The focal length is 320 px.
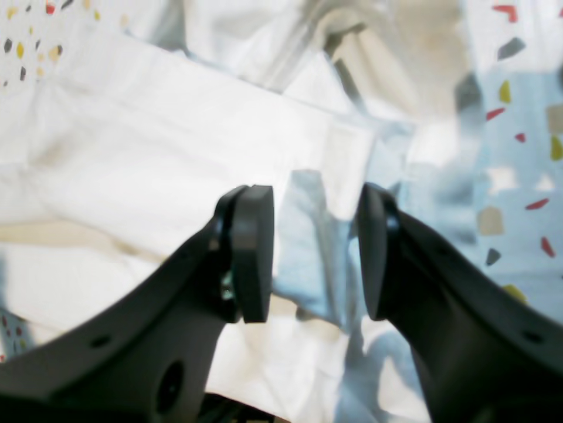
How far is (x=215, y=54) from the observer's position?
0.658ft

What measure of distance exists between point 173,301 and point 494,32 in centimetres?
17.2

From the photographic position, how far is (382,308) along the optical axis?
0.292 feet

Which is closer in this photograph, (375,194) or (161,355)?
(161,355)

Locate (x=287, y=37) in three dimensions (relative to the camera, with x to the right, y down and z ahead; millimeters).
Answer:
(4, -97, 181)

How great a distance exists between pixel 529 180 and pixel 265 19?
164 mm

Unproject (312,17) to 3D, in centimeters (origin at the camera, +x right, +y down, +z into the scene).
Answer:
(1.7, -10.7, 17.6)

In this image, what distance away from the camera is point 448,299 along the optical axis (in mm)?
63

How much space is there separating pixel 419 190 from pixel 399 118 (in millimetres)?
38

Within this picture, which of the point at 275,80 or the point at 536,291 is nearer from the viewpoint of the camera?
the point at 536,291

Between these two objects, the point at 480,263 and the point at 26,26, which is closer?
the point at 480,263

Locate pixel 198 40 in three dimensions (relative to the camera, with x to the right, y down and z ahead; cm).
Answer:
(-5.1, -10.7, 20.8)

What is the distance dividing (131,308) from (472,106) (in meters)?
0.159

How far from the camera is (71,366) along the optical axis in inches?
2.04

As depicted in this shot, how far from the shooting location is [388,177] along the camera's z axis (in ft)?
0.527

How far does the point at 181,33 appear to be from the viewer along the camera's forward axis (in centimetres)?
21.5

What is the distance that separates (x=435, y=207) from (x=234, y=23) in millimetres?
158

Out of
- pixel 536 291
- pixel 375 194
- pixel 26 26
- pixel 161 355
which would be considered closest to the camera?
pixel 161 355

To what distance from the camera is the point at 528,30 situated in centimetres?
13.3

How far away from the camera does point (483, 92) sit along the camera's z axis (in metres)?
0.142

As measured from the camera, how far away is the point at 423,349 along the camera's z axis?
2.98 inches

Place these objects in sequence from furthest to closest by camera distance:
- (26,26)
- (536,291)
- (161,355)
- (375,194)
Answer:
(26,26) > (536,291) > (375,194) > (161,355)

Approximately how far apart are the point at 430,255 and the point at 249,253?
0.147 ft
